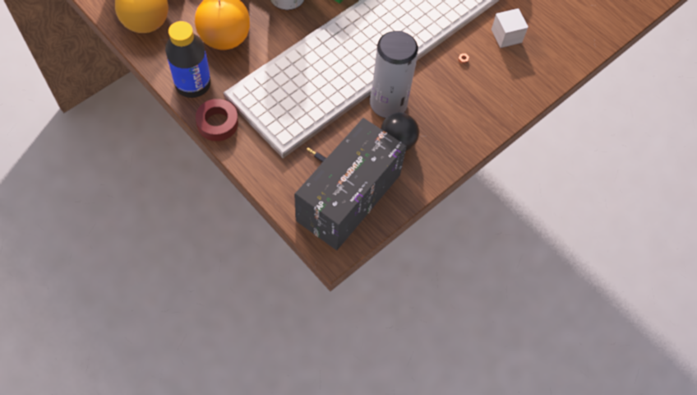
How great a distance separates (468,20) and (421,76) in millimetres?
125

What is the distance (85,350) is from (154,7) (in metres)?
0.93

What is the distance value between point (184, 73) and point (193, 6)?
173mm

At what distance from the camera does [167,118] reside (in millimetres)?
2014

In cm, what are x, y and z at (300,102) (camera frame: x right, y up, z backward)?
(-6.7, 13.2, -108.5)

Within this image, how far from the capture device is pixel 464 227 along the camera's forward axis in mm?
1912

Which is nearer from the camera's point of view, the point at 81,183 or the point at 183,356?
the point at 183,356

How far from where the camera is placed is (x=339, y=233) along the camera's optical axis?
960 millimetres

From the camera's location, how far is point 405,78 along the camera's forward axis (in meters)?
1.01

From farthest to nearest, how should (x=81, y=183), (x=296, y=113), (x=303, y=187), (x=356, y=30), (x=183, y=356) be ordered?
(x=81, y=183), (x=183, y=356), (x=356, y=30), (x=296, y=113), (x=303, y=187)

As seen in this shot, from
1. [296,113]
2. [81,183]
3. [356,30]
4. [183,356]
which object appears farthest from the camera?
[81,183]

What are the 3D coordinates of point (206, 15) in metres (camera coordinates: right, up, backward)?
(-0.196, 0.251, -1.080)

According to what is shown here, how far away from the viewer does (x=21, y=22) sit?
1.70 metres

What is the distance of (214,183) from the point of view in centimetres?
193.6

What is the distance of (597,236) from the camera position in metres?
1.92

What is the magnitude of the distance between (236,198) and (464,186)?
0.57 m

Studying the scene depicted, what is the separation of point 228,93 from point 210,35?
8.4 cm

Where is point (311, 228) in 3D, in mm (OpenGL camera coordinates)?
(-47, -39, -999)

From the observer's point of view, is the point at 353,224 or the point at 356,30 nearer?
the point at 353,224

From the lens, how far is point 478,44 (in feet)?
3.81

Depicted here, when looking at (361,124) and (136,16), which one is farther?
(136,16)

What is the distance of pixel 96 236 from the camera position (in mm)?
1860

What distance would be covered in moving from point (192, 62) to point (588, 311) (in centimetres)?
119.3
